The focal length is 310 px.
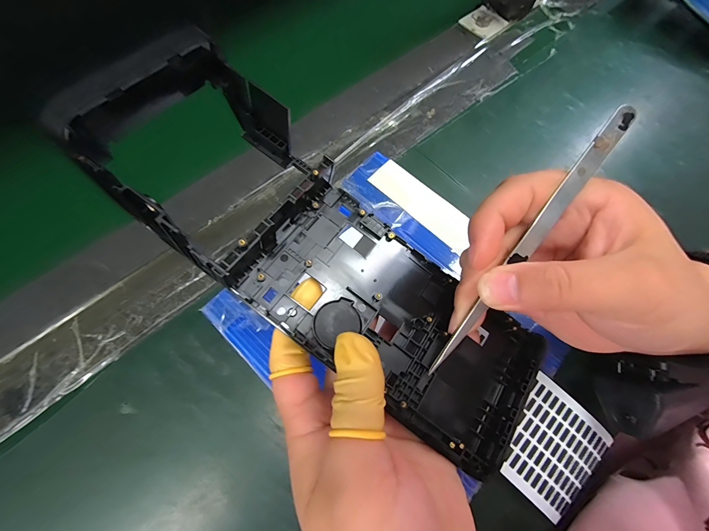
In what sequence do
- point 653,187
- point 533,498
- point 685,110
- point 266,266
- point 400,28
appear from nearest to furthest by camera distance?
point 266,266 → point 533,498 → point 653,187 → point 685,110 → point 400,28

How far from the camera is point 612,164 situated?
280 mm

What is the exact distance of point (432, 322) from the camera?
0.152 meters

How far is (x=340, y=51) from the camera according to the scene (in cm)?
54.2

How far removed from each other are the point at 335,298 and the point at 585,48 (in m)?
0.402

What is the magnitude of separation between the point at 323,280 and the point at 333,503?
85 millimetres

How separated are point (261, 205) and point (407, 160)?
0.130 m

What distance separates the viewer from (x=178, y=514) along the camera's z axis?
0.580 feet

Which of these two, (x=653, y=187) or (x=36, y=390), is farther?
(x=653, y=187)

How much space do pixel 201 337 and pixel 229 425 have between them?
0.061 m

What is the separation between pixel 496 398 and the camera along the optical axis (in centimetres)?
15.0

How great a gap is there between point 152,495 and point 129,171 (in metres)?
0.226

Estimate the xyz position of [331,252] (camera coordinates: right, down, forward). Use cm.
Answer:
(-1.1, -0.7, 15.3)

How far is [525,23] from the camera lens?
34.3cm

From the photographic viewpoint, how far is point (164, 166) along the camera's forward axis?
260 mm

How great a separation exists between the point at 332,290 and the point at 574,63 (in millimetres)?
372

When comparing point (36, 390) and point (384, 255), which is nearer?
point (384, 255)

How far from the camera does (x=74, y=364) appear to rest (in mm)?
203

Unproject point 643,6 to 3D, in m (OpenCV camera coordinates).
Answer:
(0.335, -0.300, 0.355)

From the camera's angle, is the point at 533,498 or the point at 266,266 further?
the point at 533,498

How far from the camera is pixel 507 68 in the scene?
31.5 cm

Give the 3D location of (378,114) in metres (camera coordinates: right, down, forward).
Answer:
(0.022, -0.141, 0.287)

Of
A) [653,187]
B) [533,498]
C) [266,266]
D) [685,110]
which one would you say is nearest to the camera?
[266,266]
